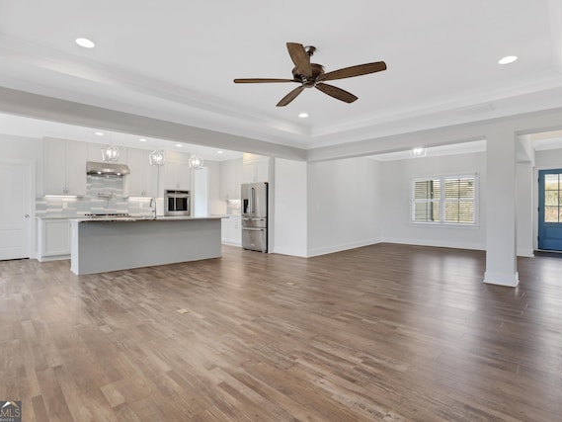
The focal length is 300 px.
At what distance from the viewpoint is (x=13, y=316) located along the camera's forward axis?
3.20 m

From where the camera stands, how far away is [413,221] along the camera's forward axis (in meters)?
9.48

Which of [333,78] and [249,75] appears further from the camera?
[249,75]

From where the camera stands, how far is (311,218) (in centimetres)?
730

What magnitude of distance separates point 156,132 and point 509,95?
4.87 metres

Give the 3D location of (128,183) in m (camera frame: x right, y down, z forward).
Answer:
(-4.01, -0.73, 7.89)

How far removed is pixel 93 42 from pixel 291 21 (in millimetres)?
1911

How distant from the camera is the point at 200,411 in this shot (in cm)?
175

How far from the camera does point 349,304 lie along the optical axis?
146 inches

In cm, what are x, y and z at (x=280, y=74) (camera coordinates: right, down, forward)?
(-2, -163, 363)

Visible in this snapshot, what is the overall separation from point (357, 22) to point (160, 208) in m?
7.30

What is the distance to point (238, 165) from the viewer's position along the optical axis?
9.54m

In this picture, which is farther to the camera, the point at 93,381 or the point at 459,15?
the point at 459,15

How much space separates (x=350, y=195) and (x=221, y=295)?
5.62m

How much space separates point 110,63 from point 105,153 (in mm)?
2226

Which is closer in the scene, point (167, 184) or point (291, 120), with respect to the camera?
point (291, 120)

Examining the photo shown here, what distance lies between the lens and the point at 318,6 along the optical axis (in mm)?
2410

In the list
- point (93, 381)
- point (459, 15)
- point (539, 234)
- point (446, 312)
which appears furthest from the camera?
point (539, 234)

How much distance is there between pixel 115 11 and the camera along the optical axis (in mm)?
2430

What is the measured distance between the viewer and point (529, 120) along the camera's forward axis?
14.4 ft

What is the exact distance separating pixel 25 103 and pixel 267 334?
12.4 ft

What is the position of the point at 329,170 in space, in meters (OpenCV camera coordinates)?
(1.25, -1.05, 7.89)

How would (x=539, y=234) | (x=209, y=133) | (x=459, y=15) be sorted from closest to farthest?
1. (x=459, y=15)
2. (x=209, y=133)
3. (x=539, y=234)
